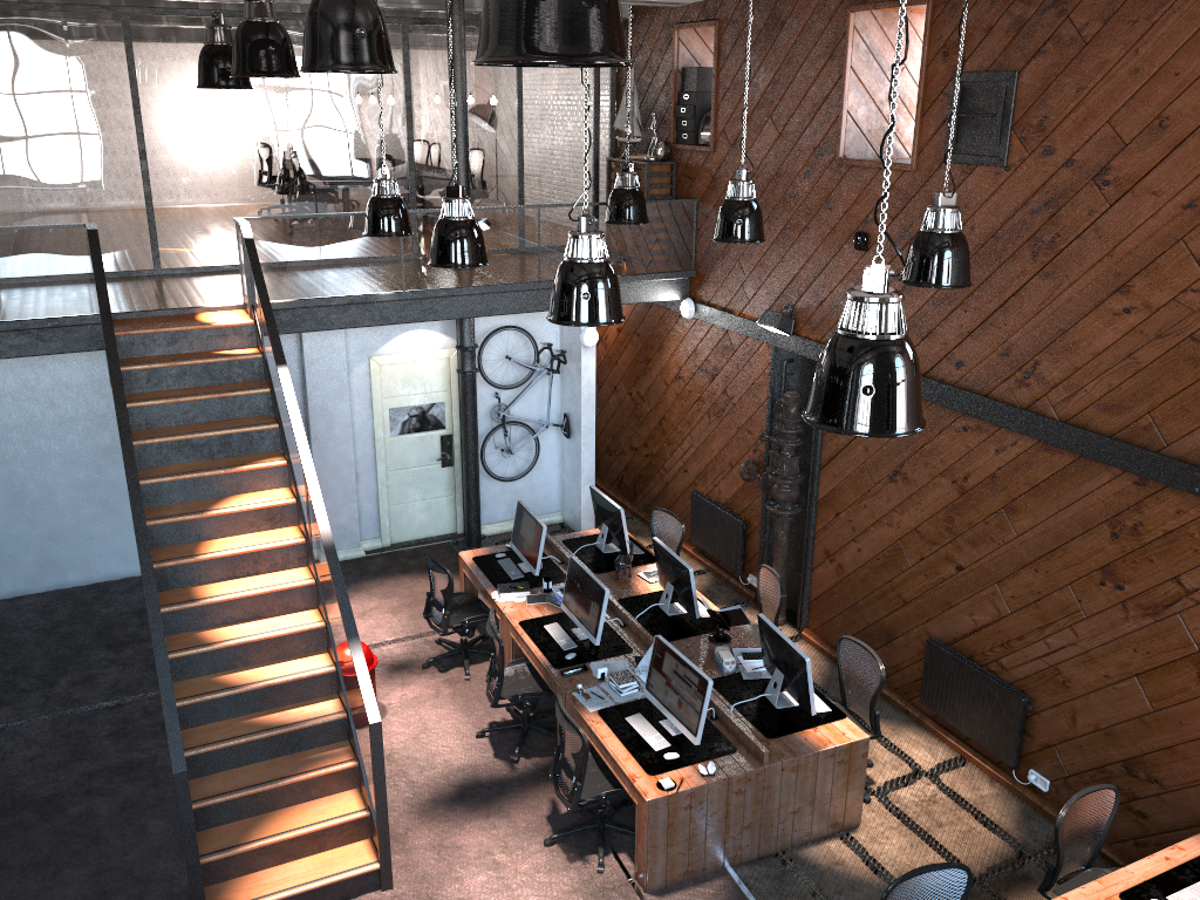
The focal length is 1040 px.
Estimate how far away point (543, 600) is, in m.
9.06
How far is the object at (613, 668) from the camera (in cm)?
808.2
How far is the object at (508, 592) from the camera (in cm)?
926.3
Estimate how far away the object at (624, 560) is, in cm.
959.0
